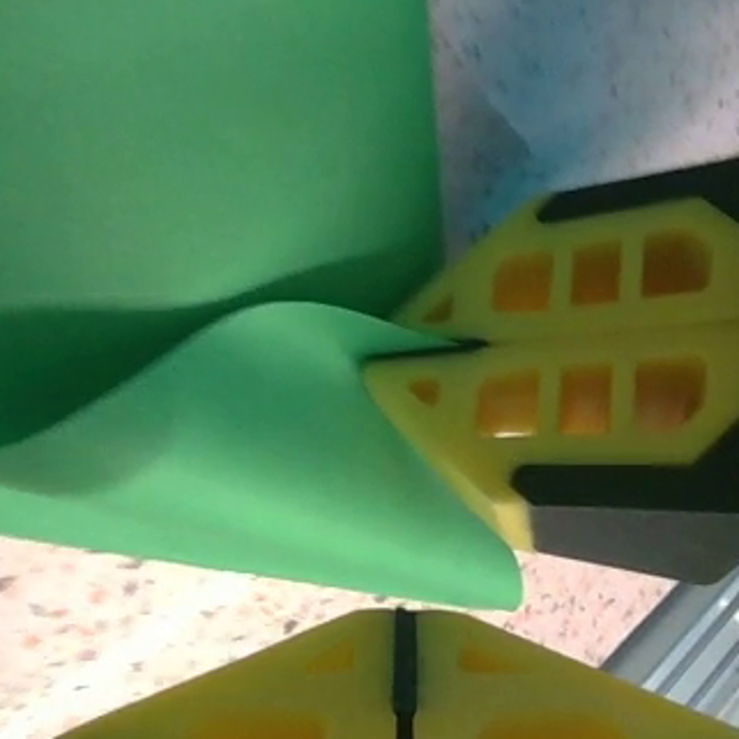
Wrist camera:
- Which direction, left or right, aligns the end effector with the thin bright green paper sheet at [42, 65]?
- left
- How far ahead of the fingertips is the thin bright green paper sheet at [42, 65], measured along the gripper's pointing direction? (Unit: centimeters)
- 3.7 centimeters
